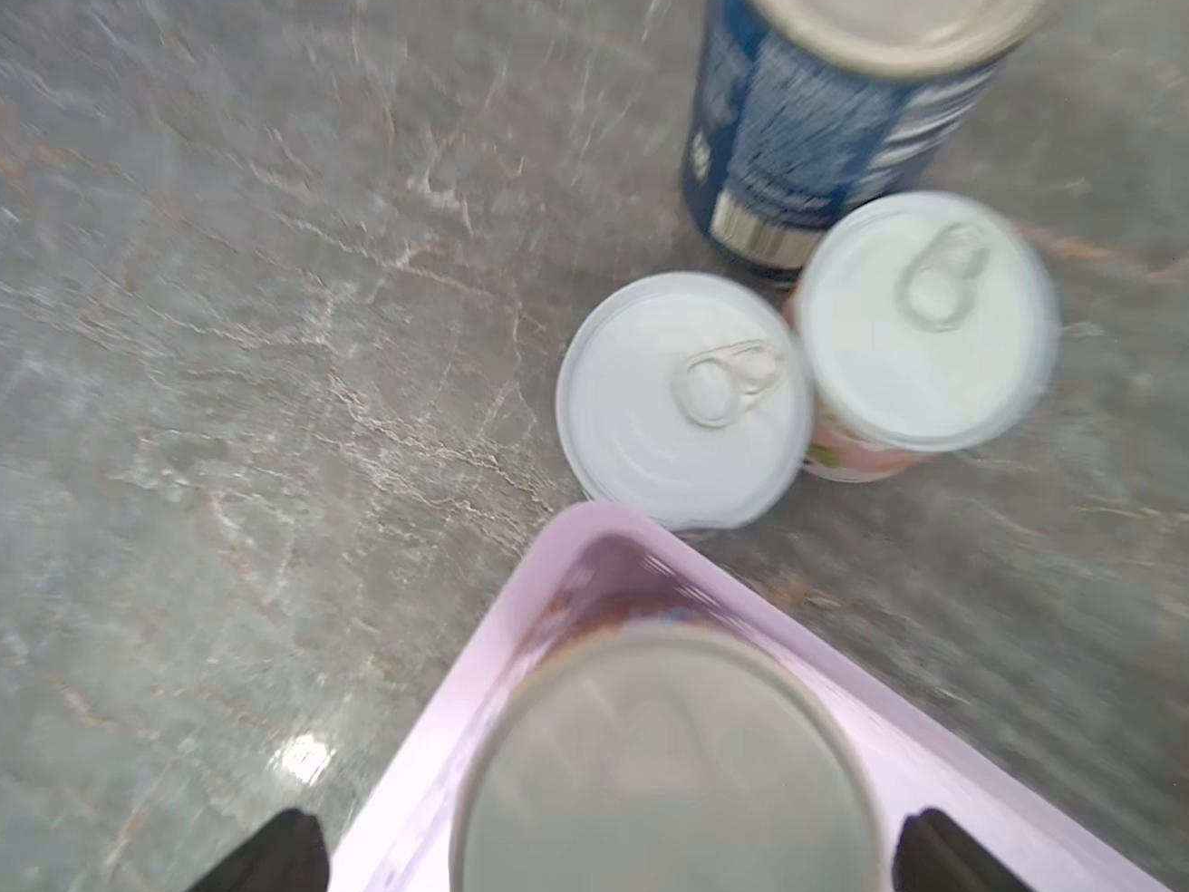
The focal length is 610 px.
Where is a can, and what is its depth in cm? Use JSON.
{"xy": [923, 307], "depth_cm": 17.5}
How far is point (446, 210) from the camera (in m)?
0.244
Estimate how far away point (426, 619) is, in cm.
23.0
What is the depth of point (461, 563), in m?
0.232
